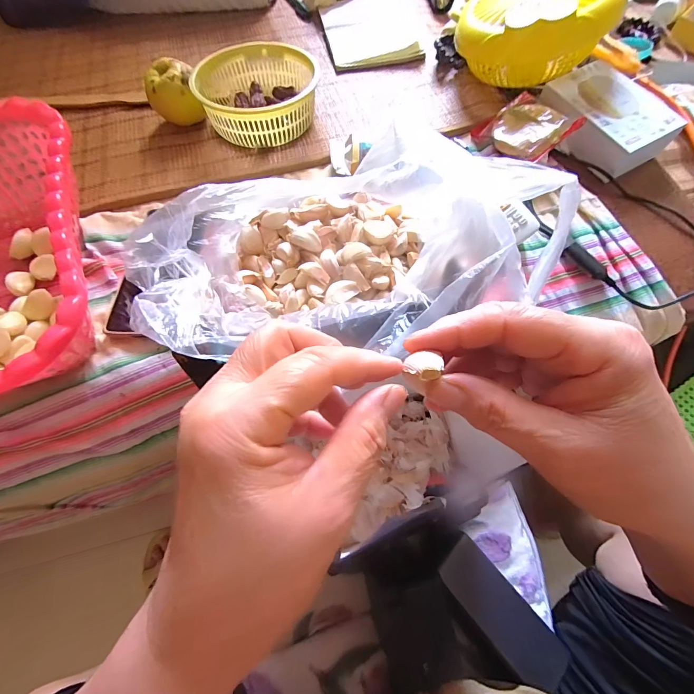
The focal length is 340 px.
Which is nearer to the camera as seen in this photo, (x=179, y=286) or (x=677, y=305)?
(x=179, y=286)

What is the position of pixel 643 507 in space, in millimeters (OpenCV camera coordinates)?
(118, 64, 135)

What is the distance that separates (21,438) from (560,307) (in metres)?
0.535

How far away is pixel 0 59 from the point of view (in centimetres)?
54.2

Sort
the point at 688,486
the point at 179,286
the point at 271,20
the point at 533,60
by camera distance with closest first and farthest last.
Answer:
the point at 688,486 < the point at 179,286 < the point at 533,60 < the point at 271,20

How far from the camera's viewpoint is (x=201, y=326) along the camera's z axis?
230 millimetres

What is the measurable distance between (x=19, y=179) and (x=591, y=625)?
0.719 metres

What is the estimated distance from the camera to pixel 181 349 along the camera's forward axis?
20.8 cm

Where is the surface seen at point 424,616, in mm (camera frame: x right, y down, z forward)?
(59, 206, 259)

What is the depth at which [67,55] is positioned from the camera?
0.551 meters

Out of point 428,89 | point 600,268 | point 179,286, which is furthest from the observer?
point 428,89

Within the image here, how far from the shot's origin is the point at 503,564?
13.33 inches

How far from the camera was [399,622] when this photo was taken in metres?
0.271

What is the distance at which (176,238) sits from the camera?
0.281m

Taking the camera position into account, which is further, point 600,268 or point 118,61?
point 118,61

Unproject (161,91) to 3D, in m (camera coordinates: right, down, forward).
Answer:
(-0.224, -0.308, 0.409)

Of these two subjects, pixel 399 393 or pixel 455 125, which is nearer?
pixel 399 393

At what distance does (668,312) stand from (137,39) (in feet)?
2.814

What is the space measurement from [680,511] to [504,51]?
499mm

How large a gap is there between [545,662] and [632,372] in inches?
11.53

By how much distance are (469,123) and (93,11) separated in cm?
70.8

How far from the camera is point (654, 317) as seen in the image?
0.352m

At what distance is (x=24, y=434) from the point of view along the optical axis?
309 mm
